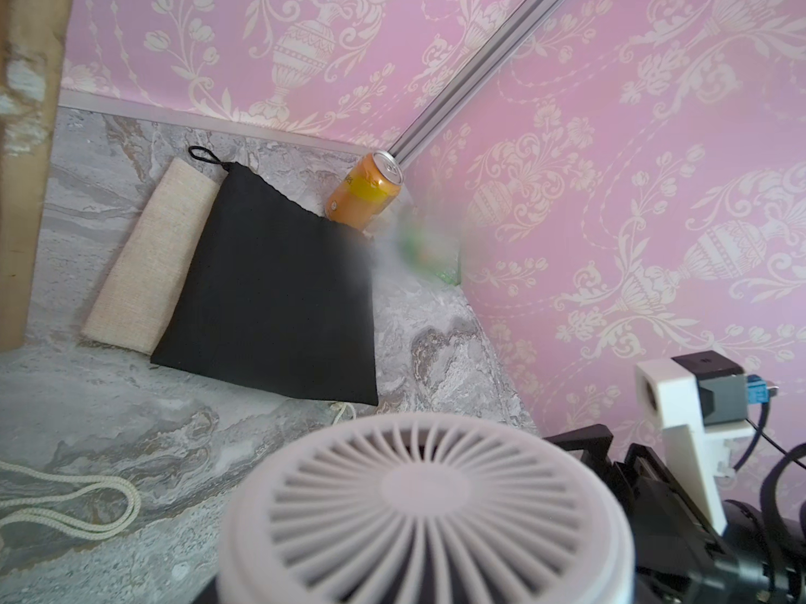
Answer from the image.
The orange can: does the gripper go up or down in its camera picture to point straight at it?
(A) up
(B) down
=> A
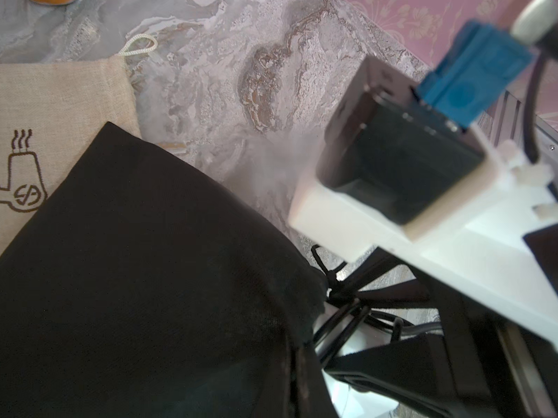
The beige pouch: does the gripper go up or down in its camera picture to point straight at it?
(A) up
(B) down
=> A
